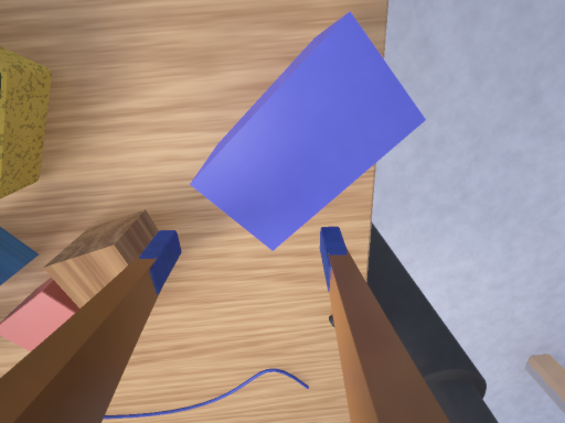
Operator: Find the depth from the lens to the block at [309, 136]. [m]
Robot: 0.105 m
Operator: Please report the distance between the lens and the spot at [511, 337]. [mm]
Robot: 1509 mm
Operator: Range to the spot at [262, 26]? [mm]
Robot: 149 mm
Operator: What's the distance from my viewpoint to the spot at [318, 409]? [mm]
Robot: 312 mm
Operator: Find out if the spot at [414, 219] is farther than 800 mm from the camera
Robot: Yep
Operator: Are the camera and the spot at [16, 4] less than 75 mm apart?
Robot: Nope
